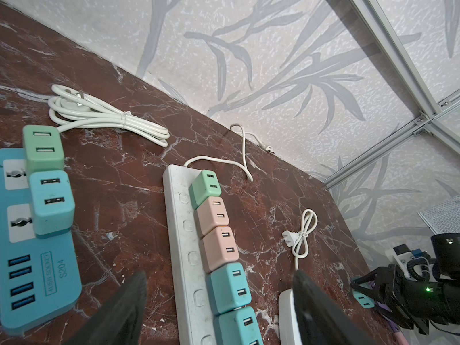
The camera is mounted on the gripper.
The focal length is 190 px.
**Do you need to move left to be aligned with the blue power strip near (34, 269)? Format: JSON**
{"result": true}

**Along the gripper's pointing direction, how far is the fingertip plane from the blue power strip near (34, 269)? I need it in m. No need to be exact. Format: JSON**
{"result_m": 0.05}

